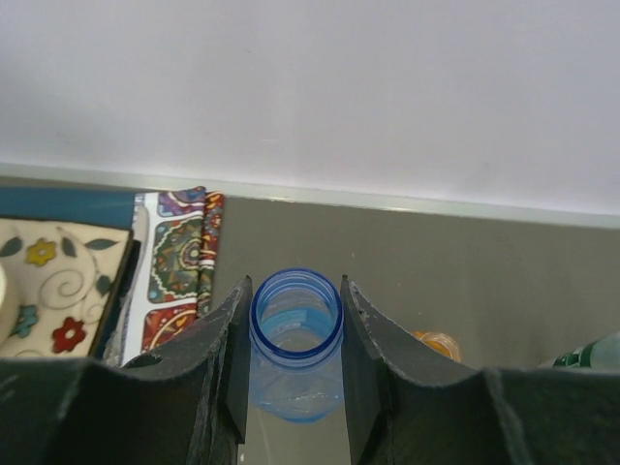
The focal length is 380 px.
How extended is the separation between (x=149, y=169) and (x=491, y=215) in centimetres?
48.1

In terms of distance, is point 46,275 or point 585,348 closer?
point 585,348

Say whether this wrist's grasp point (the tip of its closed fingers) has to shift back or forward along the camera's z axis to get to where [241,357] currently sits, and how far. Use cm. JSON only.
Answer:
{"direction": "back", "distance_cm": 4.6}

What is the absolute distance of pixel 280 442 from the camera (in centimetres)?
36.4

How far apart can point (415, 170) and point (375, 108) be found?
11.8 centimetres

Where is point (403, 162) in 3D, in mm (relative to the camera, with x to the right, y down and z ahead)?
(120, -94, 486)

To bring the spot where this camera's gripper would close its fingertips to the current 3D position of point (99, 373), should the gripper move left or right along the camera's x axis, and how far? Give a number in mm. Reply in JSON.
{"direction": "left", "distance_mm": 18}

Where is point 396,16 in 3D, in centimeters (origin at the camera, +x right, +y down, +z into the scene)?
(7.7, -19.4, 33.4)

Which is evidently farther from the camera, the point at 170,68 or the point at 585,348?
the point at 170,68

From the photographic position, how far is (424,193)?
1.752 feet

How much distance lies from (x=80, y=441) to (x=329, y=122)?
0.433m

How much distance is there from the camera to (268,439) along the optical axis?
364mm

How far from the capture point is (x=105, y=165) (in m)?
0.523

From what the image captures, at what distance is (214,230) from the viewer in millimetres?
471

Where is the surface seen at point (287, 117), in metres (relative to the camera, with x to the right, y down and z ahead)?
(-0.026, -0.136, 0.437)

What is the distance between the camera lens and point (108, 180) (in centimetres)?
52.0

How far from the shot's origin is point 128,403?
4.4 cm

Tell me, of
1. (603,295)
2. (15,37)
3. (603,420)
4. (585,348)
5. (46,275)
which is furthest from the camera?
(603,295)

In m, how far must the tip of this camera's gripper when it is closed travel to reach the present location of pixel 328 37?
0.291

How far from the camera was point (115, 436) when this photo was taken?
0.042 m

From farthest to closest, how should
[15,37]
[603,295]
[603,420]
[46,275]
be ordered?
1. [603,295]
2. [46,275]
3. [15,37]
4. [603,420]

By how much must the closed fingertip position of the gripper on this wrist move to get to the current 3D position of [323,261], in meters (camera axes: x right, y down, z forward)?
(0.020, 0.011, 0.319)

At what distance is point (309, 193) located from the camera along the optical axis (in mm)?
526

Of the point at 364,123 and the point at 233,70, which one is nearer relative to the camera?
the point at 233,70

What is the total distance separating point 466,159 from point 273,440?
0.390 metres

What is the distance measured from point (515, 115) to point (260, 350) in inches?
15.90

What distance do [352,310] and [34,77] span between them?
0.476 metres
